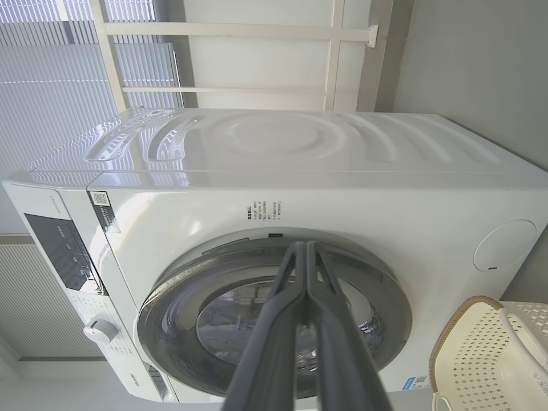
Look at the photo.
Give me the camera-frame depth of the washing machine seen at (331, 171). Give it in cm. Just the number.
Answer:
37.7
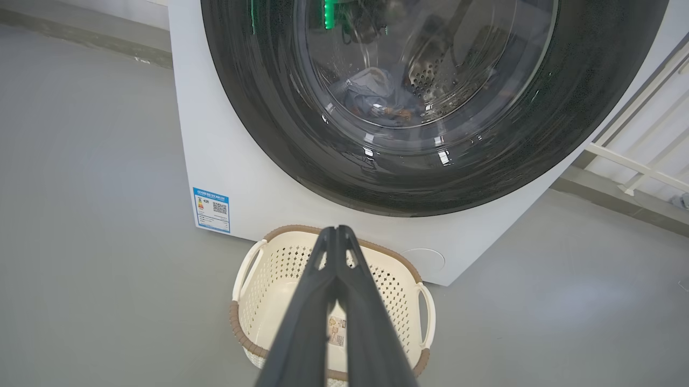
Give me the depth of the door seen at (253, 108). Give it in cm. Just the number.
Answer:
32.2
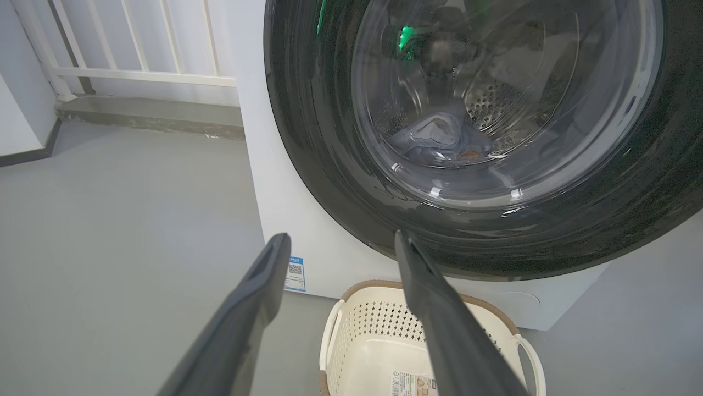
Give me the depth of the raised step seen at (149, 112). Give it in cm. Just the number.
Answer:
99.9
